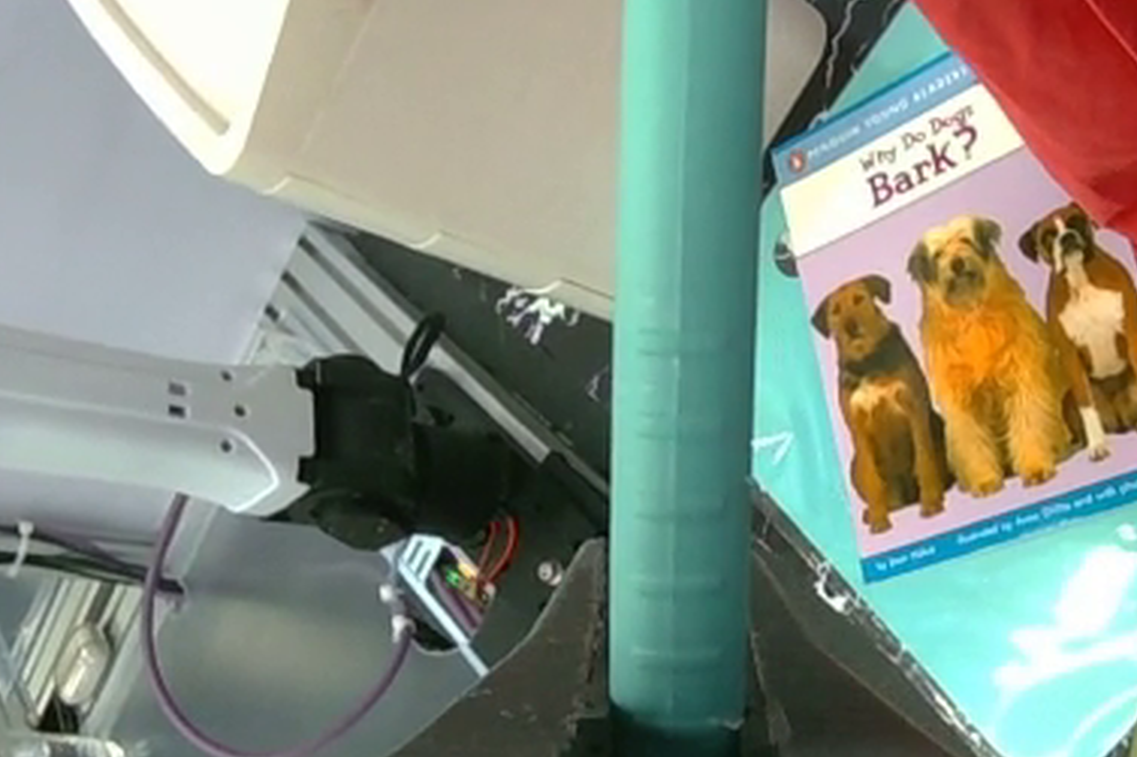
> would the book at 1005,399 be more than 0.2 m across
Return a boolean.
False
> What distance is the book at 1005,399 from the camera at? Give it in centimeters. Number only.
49.8
